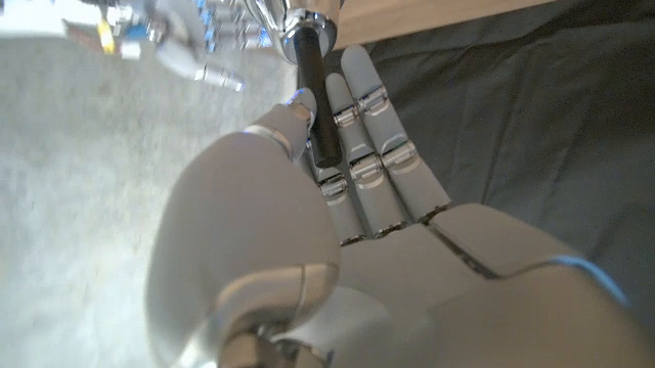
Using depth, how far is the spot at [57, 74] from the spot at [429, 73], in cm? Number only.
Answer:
97.2
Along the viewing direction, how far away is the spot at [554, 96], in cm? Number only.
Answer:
42.8
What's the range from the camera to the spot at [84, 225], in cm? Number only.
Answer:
74.7
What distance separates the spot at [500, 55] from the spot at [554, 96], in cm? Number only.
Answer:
12.6
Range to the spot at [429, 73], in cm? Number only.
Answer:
58.8
